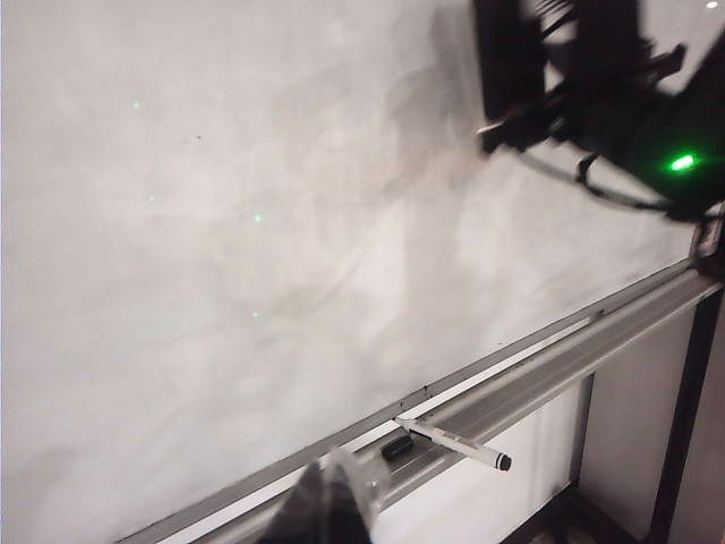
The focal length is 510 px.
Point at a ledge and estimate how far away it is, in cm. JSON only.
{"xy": [544, 368], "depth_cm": 67.4}
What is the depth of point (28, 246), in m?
0.301
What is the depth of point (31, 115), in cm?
28.2
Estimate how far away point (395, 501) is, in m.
0.489
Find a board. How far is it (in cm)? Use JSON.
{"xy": [227, 227], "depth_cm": 37.3}
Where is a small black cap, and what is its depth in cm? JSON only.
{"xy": [397, 447], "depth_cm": 53.2}
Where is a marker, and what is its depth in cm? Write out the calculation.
Position in the image: (453, 440)
Endpoints: (395, 418), (511, 466)
Size in pixels = √((511 - 395)² + (466 - 418)²) = 126 px
True size ≈ 12.6 cm
Distance from the camera = focal length · true size / size in pixels = 510 · 12.6 / 126 = 51.0 cm
